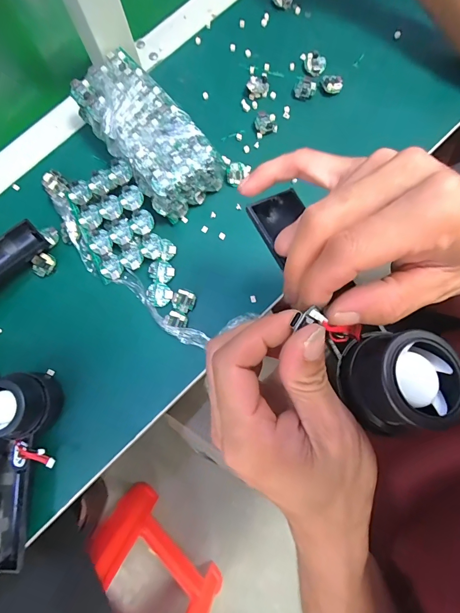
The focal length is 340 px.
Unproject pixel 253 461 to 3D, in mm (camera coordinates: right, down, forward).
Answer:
(11, 73, 159)

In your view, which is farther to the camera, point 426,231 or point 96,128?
point 96,128

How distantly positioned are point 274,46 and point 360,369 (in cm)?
39.4

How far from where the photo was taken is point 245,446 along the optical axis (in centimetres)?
15.7

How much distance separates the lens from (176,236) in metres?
0.36

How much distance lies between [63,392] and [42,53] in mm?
765

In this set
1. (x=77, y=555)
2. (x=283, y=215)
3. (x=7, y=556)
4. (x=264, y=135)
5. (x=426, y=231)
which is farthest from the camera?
(x=77, y=555)

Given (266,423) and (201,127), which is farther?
(201,127)

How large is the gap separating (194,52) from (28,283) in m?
0.33

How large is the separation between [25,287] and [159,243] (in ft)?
0.48

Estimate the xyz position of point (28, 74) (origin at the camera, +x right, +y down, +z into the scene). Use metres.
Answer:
(-0.438, -0.503, 0.732)

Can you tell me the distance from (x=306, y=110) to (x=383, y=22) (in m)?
0.15

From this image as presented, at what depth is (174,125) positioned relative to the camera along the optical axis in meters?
0.33

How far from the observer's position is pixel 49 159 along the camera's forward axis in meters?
0.38

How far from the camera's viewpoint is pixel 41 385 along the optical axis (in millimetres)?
311

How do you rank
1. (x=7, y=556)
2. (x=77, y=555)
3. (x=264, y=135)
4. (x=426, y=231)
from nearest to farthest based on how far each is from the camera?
(x=426, y=231)
(x=7, y=556)
(x=264, y=135)
(x=77, y=555)

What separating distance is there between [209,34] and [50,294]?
1.153ft

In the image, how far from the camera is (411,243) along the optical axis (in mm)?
146

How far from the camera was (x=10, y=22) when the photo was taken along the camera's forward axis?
0.70 m

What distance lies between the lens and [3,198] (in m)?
0.37

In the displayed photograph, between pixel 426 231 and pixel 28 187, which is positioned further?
pixel 28 187

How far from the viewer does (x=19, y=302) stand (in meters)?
0.35

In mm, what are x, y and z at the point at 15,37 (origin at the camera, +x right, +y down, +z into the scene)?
(-450, -564, 709)
